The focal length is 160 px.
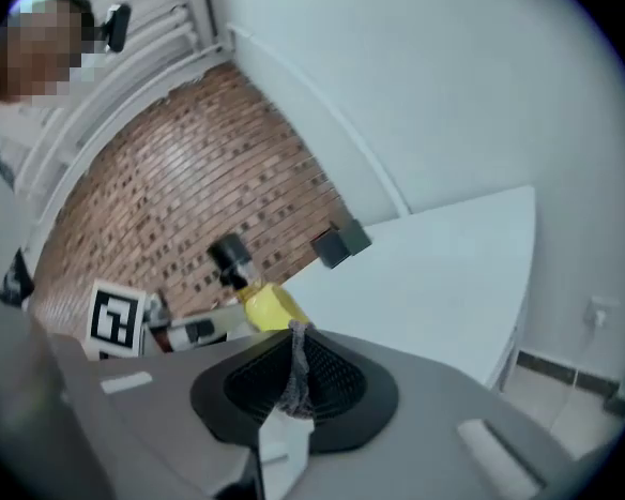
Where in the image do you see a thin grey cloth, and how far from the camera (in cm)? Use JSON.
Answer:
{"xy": [299, 374], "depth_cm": 9.2}

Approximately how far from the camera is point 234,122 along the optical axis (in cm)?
76.0

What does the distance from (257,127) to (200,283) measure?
951 millimetres

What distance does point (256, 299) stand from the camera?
126mm

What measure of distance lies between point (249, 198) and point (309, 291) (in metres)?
0.611

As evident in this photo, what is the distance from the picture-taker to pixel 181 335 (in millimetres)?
126

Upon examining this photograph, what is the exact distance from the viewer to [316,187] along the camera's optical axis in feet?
2.881

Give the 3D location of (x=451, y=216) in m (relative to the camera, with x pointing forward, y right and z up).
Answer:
(0.313, 0.325, 0.078)

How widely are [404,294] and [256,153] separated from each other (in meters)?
0.954

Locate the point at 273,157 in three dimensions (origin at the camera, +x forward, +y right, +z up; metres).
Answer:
(0.822, -0.215, 0.520)

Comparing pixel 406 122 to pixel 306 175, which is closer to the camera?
pixel 406 122

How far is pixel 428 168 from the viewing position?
0.382 metres

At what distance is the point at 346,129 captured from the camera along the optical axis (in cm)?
51.7

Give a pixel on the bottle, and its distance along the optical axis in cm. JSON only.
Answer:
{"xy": [265, 304], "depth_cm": 12.4}

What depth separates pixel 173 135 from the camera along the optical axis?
0.674 meters

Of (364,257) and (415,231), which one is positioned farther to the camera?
(364,257)

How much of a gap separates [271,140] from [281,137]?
66 millimetres

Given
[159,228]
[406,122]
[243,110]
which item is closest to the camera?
[406,122]

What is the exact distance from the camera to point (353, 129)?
50.2cm
